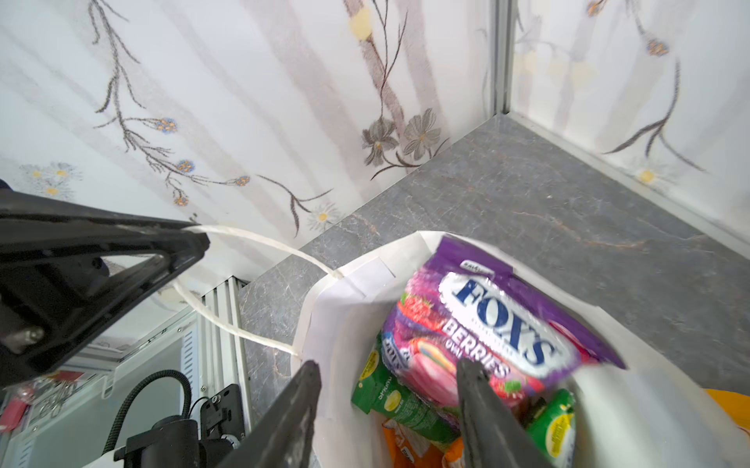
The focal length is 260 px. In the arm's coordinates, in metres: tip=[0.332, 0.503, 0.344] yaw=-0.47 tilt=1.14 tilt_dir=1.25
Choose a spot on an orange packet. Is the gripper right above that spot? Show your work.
Orange packet: pixel (412, 451)
Spot straight below the gripper: (446, 418)
Error right in the image ≈ -0.042 m
Error up in the image ≈ -0.024 m
Image right, in the arm's axes = (cos(yaw), sin(yaw)) = (cos(-0.47), sin(-0.47)) = (0.892, -0.453)
Image up, in the arm's axes = (-sin(yaw), cos(yaw)) = (0.453, 0.892)
Move = error right · image right + error up · image up = -0.042 · (0.892, -0.453) + (-0.024) · (0.453, 0.892) = (-0.048, -0.002) m
Goal = tip + move = (0.332, 0.503) + (-0.048, -0.002) = (0.284, 0.501) m
Length of the move = √((-0.048)² + (-0.002)²) = 0.048 m
Lined up (within 0.02 m)? 0.048 ≥ 0.02, so no
